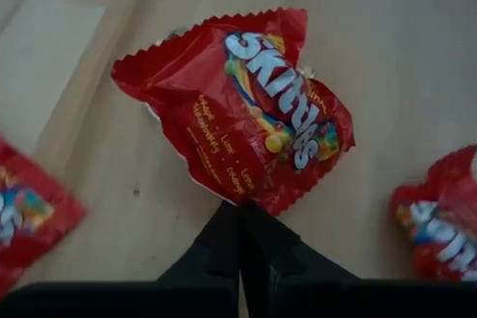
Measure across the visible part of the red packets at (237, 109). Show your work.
Real size ≈ 7.0 cm
Endpoints: (199, 24), (284, 210)
Size in the image = √((284 - 199)² + (210 - 24)²) = 205 px
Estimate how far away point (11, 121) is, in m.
0.13
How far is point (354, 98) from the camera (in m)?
0.15
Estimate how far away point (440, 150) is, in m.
0.15
